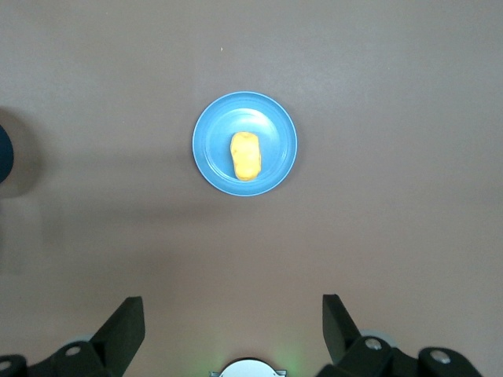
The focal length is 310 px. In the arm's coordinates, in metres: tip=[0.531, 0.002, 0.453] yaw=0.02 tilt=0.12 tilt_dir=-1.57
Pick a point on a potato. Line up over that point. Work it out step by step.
Potato: at (245, 155)
Where the gripper would land: (245, 170)
Offset right in the image ≈ 0.001 m
Offset up in the image ≈ 0.029 m
Image right, in the arm's axes = (cos(yaw), sin(yaw)) = (cos(0.02), sin(0.02)) = (1.000, 0.020)
Image up, in the arm's axes = (-sin(yaw), cos(yaw)) = (-0.020, 1.000)
Move = offset right × image right + offset up × image up = 0.001 × (1.000, 0.020) + 0.029 × (-0.020, 1.000) = (0.000, 0.029) m
Target = tip + move = (0.531, 0.002) + (0.000, 0.029) = (0.531, 0.031) m
Length of the move = √(0.000² + 0.029²) = 0.029 m
Lined up before the move (within 0.02 m)? 0.029 ≥ 0.02, so no
